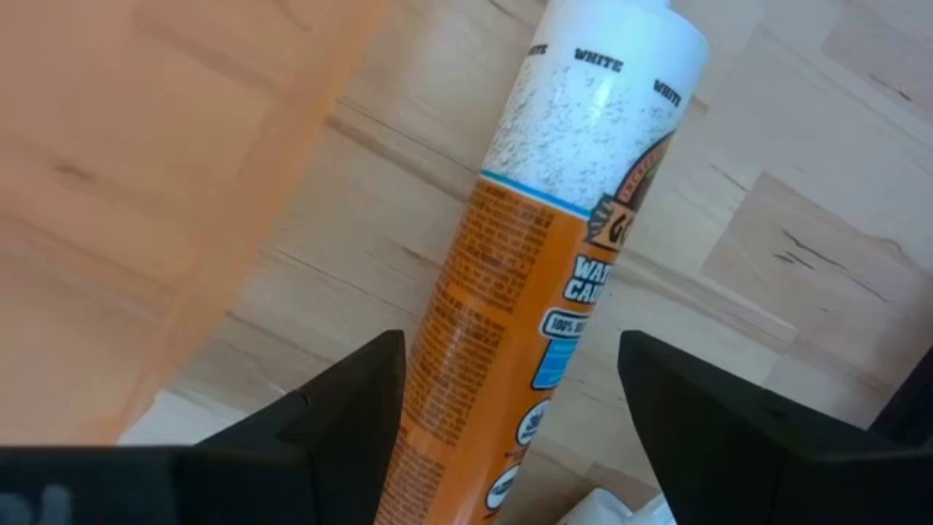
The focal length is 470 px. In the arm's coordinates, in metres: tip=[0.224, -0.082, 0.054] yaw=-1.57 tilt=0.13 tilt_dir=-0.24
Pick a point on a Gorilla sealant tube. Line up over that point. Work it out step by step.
Gorilla sealant tube: pixel (617, 53)
Where the gripper would land: (502, 308)
Offset right in the image: about 0.028 m
Offset up in the image: about 0.067 m
Image right, in the arm's axes = (cos(yaw), sin(yaw)) = (cos(-1.57), sin(-1.57)) = (0.001, -1.000)
Image up, in the arm's axes = (-sin(yaw), cos(yaw)) = (1.000, 0.001)
Move = offset right * image right + offset up * image up = 0.028 * (0.001, -1.000) + 0.067 * (1.000, 0.001) = (0.067, -0.028) m
Goal = tip + move = (0.224, -0.082) + (0.067, -0.028) = (0.291, -0.110) m
Distance to move = sqrt(0.067^2 + (-0.028)^2) = 0.073 m
Lined up before moving (within 0.02 m)? 0.073 >= 0.02, so no
